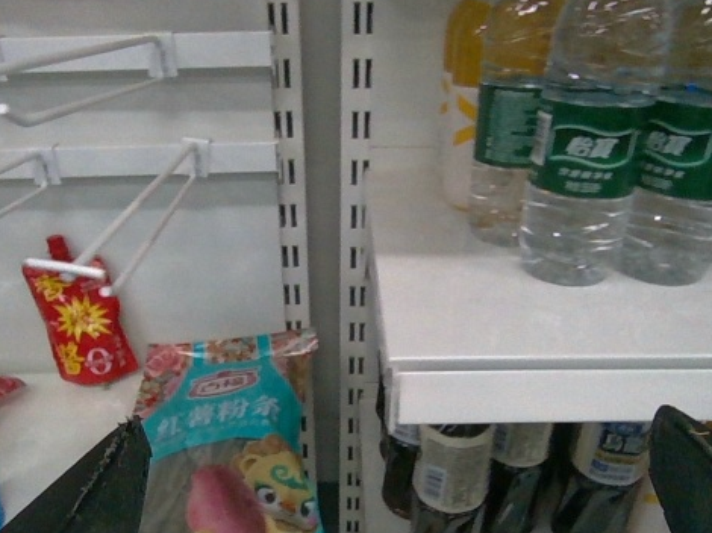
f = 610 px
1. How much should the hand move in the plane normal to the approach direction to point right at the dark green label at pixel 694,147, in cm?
20.2 cm to the right, then 2.7 cm down
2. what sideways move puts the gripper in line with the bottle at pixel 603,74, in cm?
14.1 cm to the right
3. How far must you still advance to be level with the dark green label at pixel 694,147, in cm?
27.9 cm
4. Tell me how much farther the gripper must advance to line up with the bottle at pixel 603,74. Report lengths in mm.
284 mm
